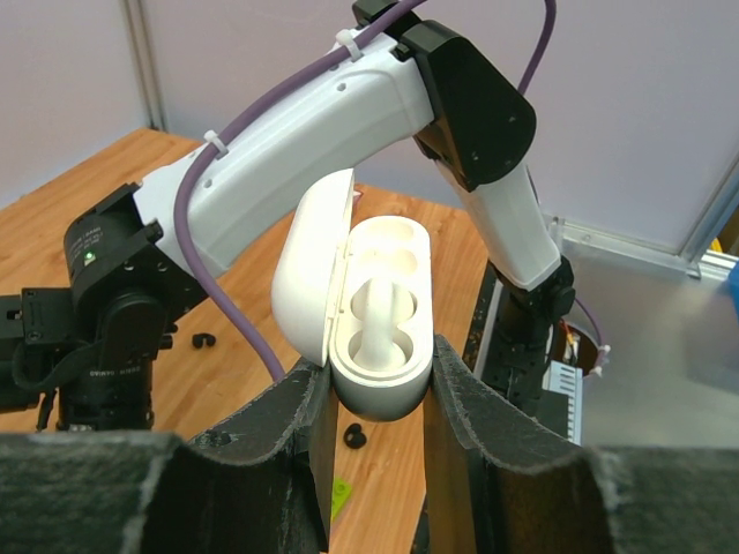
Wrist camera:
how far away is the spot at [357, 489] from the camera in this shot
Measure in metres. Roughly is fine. 0.48 m
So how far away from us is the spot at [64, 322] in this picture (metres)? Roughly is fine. 0.29 m
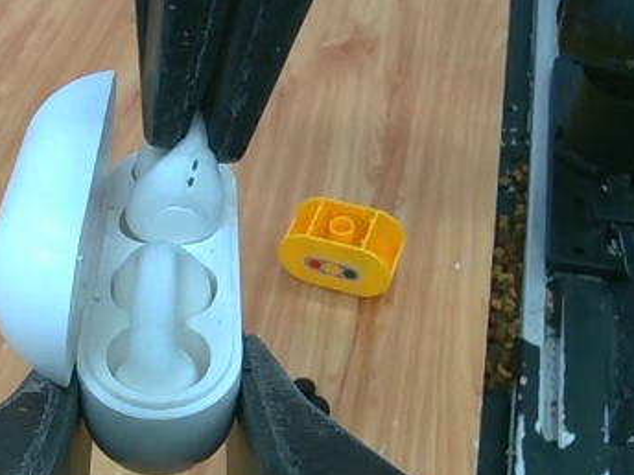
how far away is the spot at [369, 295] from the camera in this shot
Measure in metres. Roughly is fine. 0.46 m
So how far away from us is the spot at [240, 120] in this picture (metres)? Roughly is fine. 0.12 m
